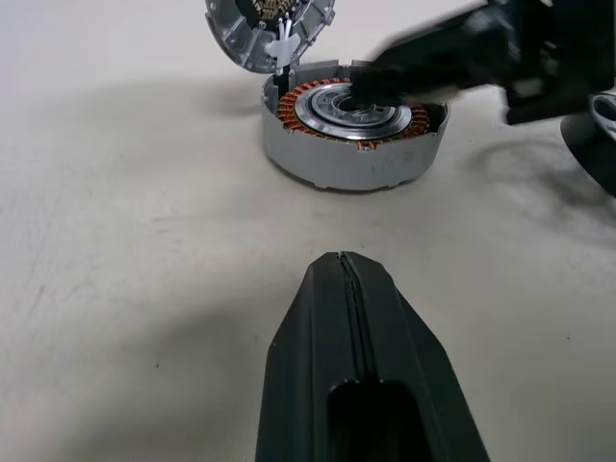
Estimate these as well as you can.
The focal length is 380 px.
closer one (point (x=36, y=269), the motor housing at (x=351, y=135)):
point (x=36, y=269)
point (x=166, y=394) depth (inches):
4.3
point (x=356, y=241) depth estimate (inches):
6.2
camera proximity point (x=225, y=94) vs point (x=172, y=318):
point (x=172, y=318)
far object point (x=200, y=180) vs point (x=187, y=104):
point (x=187, y=104)
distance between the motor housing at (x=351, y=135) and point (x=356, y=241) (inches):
2.0
